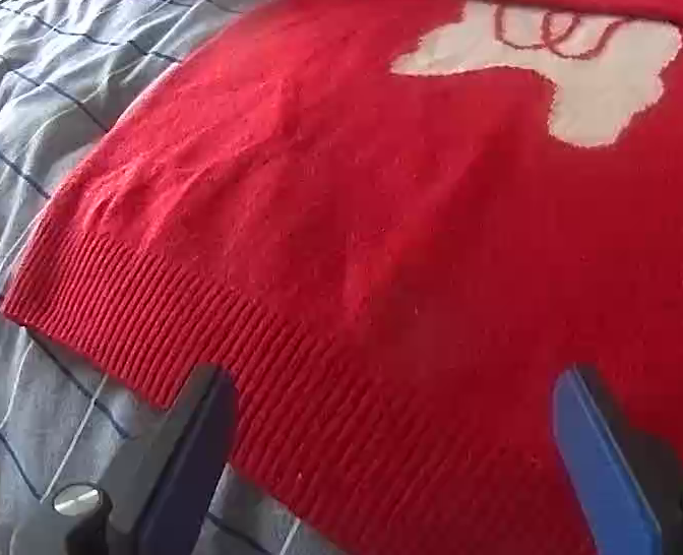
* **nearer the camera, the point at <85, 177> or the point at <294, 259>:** point at <294, 259>
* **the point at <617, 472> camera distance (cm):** 8.2
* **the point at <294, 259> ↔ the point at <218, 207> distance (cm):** 4.4
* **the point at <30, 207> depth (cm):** 28.3
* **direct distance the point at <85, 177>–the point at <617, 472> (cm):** 25.9
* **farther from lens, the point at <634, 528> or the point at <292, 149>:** point at <292, 149>
